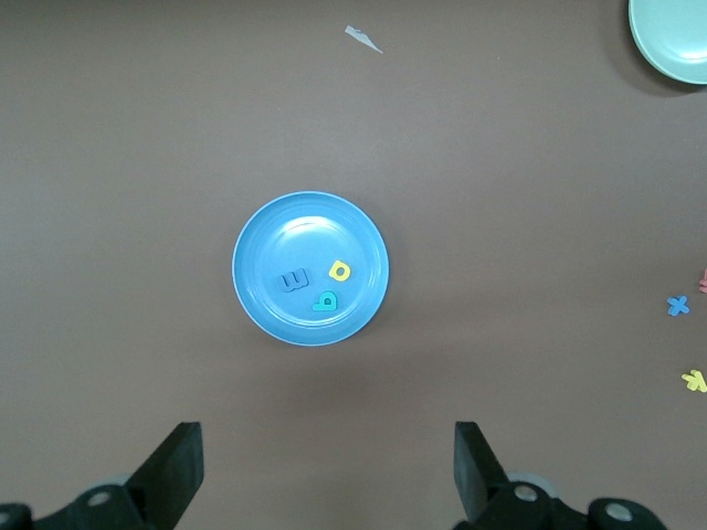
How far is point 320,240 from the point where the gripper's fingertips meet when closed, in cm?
40.7

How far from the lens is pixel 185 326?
1.875ft

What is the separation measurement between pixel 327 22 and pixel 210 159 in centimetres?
22.7

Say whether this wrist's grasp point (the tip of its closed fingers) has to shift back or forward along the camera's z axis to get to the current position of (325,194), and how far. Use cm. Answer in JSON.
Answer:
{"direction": "forward", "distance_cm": 36.6}

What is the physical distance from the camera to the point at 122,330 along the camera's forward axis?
1.873 feet

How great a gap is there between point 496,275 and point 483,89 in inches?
9.45

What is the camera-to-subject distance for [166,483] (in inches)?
4.80

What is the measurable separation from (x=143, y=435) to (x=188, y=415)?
7.0cm

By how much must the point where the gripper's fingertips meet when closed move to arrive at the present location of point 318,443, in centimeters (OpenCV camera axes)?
(-4.3, 17.8, 42.8)

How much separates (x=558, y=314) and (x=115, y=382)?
23.98 inches

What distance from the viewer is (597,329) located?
0.58 meters

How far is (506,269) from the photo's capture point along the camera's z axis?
0.57 metres

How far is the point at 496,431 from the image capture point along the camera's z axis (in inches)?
23.36

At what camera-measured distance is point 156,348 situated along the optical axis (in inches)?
22.60

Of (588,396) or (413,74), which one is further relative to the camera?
(588,396)

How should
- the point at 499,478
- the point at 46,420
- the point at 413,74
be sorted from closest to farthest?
the point at 499,478 < the point at 413,74 < the point at 46,420

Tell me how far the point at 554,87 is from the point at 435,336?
356mm

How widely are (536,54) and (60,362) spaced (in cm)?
74.7

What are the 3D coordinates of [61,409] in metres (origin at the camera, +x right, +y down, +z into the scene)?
(-0.406, 0.191, 0.582)

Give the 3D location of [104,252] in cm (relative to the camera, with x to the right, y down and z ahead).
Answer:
(-33.2, -2.3, 55.9)

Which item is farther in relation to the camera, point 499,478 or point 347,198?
point 347,198

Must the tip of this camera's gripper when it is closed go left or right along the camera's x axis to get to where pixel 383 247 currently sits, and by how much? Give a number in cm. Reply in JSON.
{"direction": "right", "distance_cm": 4.4}

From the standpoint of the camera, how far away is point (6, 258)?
1.832ft

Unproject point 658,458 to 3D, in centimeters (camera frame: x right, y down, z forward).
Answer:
(42.9, 26.8, 60.3)

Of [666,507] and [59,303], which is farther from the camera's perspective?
[666,507]

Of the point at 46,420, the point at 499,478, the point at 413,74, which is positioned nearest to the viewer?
the point at 499,478

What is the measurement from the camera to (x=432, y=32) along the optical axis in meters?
0.54
